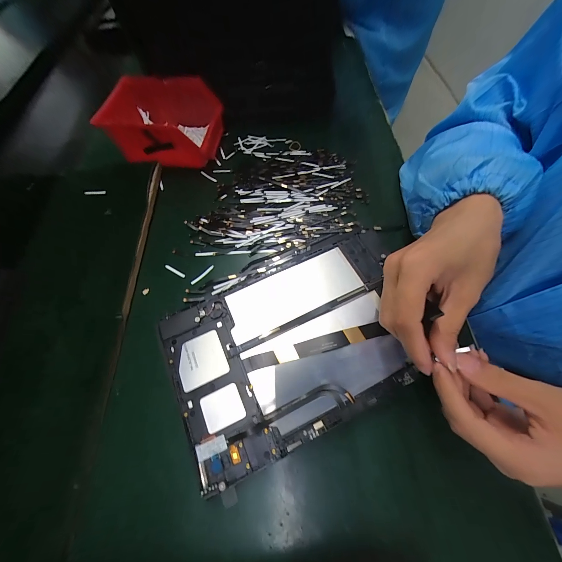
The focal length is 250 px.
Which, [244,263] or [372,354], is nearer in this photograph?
[372,354]

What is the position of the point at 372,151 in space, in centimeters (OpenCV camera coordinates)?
(13.2, -18.6, 36.0)

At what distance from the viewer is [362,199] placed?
325mm

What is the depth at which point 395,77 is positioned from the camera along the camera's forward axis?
2.194ft

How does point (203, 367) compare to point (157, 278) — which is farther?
point (157, 278)

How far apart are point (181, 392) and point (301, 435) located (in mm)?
105

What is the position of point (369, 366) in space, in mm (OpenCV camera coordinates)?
(75, 73, 214)

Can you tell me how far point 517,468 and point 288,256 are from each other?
9.43 inches

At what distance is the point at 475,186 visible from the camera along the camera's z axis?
8.06 inches

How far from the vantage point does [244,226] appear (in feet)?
1.04

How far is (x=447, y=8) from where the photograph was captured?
0.71 meters

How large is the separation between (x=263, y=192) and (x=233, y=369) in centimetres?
23.3

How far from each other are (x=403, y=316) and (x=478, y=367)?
0.07 m

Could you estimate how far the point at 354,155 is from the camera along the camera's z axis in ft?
1.18

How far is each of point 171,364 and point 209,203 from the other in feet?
0.71

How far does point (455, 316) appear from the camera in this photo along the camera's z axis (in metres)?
0.17

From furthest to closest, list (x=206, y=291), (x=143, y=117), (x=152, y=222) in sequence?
(x=143, y=117), (x=152, y=222), (x=206, y=291)

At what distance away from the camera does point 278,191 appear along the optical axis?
1.111 feet

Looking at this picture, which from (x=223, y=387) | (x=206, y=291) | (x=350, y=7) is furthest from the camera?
(x=350, y=7)

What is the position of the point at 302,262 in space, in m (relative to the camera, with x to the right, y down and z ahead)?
(0.023, -0.020, 0.264)

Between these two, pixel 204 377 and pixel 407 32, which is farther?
pixel 407 32

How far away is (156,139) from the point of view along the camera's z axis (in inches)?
13.08

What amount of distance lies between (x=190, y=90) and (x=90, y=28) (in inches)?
26.51
